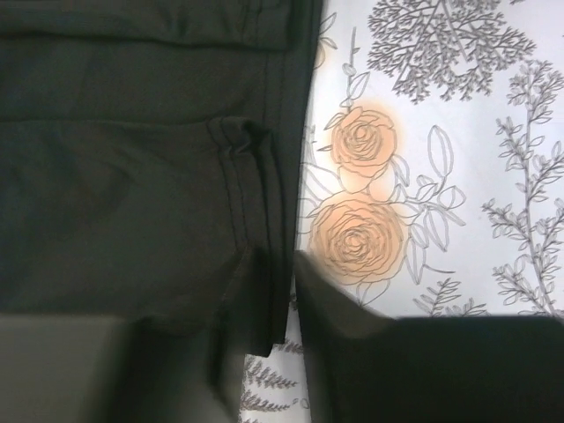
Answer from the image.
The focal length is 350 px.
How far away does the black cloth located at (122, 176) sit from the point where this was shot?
16.1 centimetres
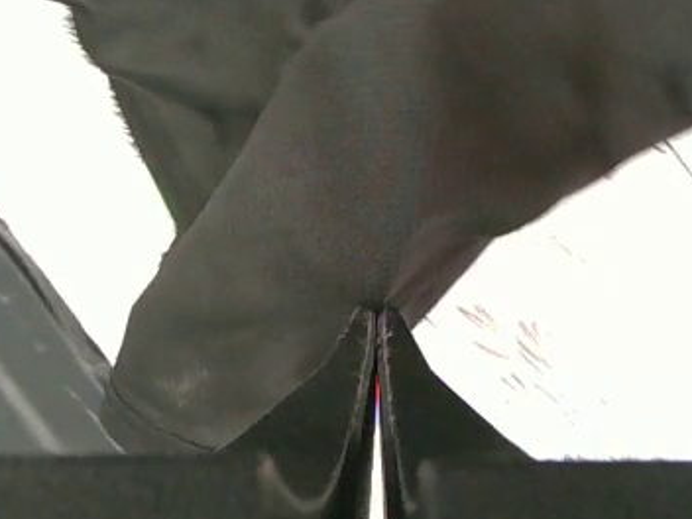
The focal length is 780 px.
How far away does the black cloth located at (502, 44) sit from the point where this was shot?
15.9 centimetres
